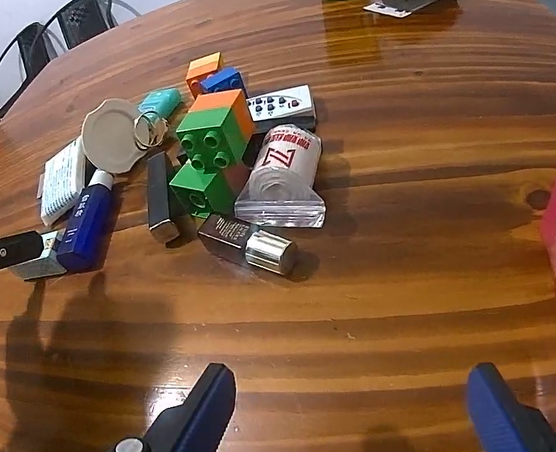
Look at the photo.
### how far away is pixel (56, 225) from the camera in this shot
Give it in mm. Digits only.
317

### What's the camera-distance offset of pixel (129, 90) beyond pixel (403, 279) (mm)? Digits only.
255

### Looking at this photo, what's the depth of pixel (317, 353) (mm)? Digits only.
179

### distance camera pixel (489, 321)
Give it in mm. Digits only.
162

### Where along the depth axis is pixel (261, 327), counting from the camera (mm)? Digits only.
197

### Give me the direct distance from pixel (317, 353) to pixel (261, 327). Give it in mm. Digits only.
34

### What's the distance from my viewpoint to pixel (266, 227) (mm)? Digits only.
236

